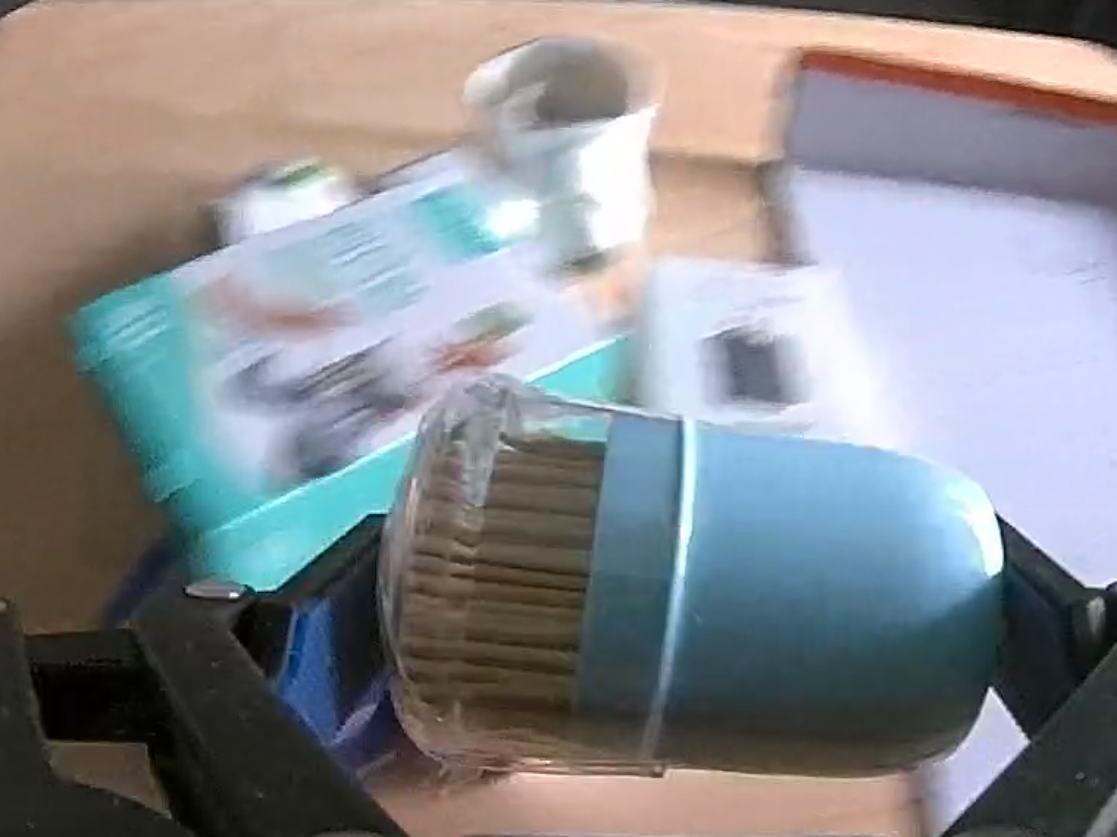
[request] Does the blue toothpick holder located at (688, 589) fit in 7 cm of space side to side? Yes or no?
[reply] yes
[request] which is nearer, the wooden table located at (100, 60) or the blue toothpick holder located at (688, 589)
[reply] the blue toothpick holder
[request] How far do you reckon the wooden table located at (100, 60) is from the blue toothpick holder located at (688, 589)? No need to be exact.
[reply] 15 in
